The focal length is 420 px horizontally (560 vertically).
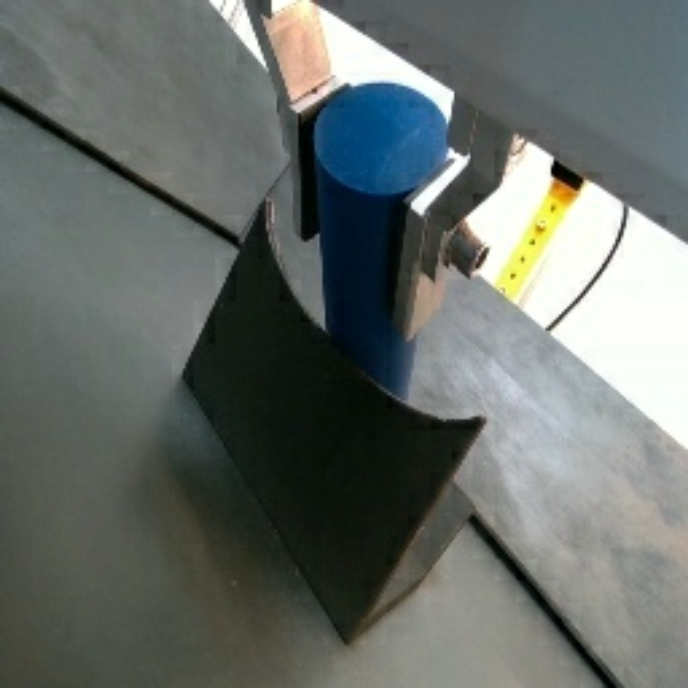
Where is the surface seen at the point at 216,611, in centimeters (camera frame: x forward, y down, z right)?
(11.9, 5.6, -3.4)

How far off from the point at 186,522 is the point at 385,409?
2.83 inches

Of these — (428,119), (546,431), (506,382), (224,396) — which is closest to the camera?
(428,119)

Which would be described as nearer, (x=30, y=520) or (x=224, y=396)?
(x=30, y=520)

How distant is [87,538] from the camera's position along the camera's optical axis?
10.8 cm

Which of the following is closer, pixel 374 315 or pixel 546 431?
pixel 374 315

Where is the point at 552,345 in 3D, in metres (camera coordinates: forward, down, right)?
(0.442, -0.001, 0.228)

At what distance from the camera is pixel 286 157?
0.609 m

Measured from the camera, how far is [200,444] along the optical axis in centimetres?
17.2

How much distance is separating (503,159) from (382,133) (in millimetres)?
41

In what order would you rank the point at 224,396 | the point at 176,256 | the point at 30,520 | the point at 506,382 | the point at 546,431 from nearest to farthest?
the point at 30,520
the point at 224,396
the point at 176,256
the point at 546,431
the point at 506,382

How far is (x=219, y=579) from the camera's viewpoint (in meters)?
0.128

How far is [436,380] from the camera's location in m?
0.409

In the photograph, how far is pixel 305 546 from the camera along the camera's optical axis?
0.517ft

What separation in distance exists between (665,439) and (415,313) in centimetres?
38.9

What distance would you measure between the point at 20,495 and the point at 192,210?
1.277ft

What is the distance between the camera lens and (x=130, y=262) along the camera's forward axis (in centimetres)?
26.0

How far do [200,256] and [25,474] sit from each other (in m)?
0.285

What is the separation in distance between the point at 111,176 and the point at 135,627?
1.163 feet

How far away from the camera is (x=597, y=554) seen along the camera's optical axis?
1.069 feet

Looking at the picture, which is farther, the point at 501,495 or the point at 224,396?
the point at 501,495

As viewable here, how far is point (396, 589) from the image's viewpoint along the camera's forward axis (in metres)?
0.177

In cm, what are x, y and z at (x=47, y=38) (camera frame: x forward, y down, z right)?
(33.5, -18.6, -23.2)
